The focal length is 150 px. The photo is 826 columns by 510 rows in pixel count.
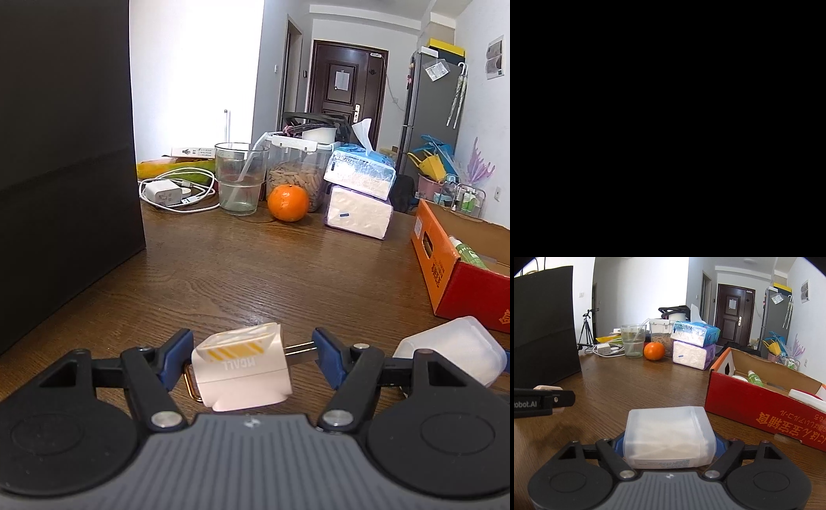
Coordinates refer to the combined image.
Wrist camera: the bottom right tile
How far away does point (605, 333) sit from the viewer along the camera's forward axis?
354.4cm

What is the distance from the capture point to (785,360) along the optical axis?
1370 millimetres

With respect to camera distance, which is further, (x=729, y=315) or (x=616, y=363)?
(x=729, y=315)

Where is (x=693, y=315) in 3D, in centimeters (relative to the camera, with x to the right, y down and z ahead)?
(6.2, -22.7, 34.9)

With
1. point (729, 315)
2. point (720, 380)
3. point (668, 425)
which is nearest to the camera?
point (668, 425)

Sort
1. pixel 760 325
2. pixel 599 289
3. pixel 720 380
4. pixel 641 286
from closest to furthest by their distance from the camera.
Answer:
pixel 720 380
pixel 641 286
pixel 599 289
pixel 760 325

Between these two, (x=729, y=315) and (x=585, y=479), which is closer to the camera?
(x=585, y=479)

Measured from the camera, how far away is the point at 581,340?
2053mm

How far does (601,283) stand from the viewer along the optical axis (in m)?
2.76

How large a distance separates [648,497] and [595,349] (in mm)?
577

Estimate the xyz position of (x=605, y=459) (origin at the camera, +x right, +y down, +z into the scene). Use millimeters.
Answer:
(-34, 32, 65)

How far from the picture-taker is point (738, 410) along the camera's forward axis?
20.0cm

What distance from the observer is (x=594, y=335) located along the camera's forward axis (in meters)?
3.70

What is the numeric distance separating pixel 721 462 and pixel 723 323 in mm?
4810

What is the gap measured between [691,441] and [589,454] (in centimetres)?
7.7

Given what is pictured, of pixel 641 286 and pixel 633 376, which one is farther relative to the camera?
pixel 641 286

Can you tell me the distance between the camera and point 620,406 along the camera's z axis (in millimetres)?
235

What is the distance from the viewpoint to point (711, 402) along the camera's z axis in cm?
21.7

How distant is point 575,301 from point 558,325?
2429 mm

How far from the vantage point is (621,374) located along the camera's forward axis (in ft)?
1.11

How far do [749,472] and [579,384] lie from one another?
35.1cm

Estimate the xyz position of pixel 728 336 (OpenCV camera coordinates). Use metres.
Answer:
(1.810, -1.929, 4.057)

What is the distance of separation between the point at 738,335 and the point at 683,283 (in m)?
2.62
